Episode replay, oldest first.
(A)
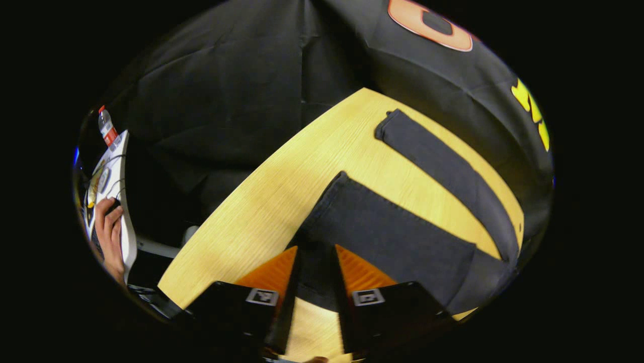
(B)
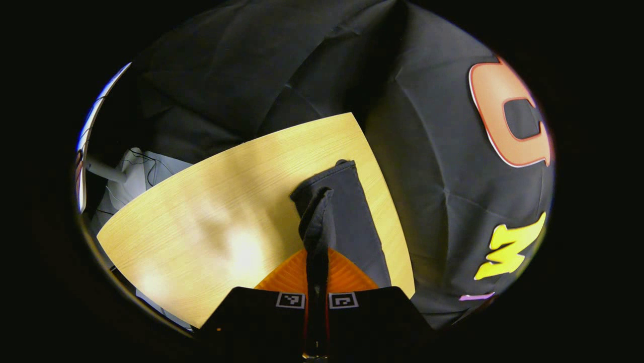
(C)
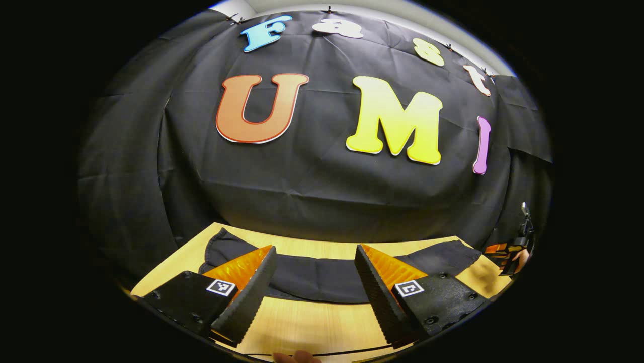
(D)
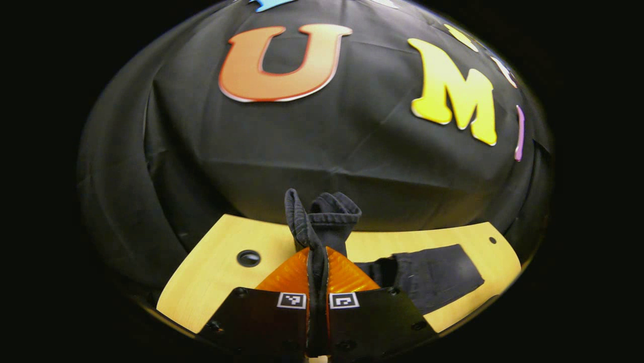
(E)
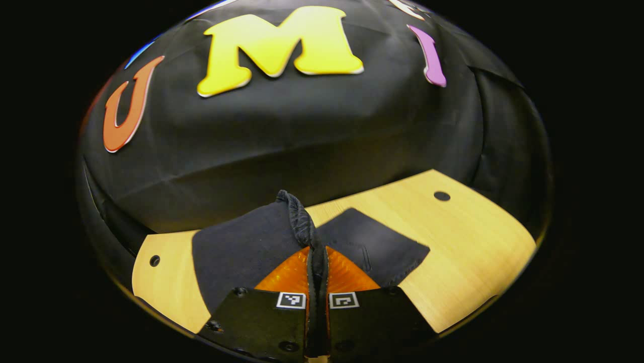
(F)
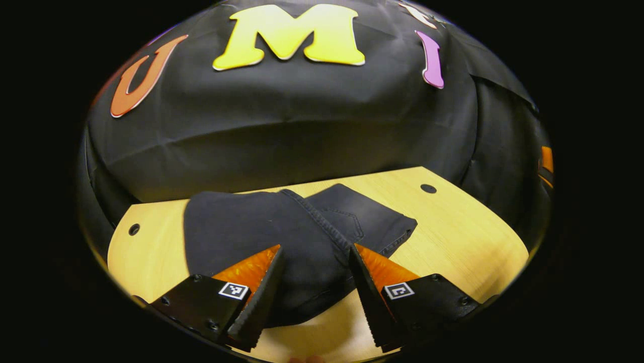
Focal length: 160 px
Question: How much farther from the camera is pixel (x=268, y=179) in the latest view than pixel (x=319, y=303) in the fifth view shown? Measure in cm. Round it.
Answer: 30 cm

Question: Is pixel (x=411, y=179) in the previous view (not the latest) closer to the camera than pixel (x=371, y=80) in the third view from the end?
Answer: No

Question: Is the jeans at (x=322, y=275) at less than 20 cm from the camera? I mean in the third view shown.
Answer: No

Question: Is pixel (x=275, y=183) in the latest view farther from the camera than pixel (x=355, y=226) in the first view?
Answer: Yes

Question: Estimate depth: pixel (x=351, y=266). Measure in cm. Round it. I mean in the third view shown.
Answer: 36 cm

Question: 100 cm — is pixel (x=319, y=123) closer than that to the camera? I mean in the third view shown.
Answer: Yes

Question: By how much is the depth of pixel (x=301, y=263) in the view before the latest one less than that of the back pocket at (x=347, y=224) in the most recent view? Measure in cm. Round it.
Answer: 14 cm

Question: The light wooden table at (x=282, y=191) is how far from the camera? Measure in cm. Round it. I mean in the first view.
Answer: 21 cm

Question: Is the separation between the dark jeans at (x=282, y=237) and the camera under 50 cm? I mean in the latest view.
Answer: Yes

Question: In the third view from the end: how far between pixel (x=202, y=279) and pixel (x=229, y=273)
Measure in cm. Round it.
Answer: 7 cm

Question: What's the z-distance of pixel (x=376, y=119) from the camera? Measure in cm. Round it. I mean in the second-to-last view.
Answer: 30 cm

